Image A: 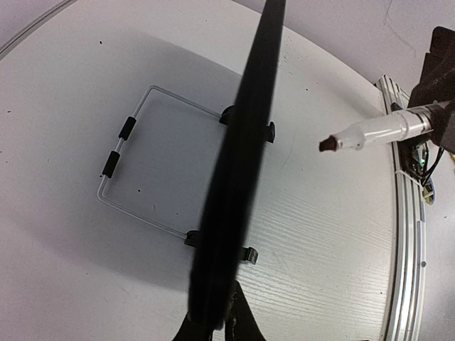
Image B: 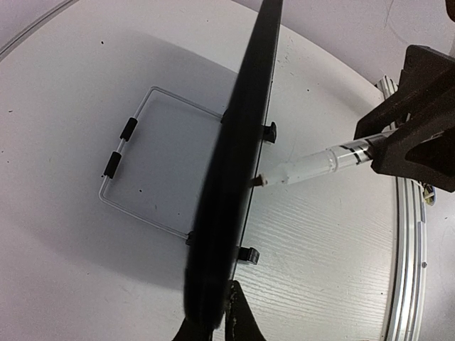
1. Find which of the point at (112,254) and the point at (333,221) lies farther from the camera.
the point at (333,221)
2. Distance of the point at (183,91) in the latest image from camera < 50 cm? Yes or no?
yes
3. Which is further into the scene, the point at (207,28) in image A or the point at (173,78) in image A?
the point at (207,28) in image A
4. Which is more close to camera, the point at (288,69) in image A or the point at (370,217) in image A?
the point at (370,217) in image A
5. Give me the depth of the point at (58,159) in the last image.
roughly 22.1 cm
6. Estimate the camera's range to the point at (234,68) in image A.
roughly 35.9 cm
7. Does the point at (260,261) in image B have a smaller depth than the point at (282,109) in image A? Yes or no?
yes
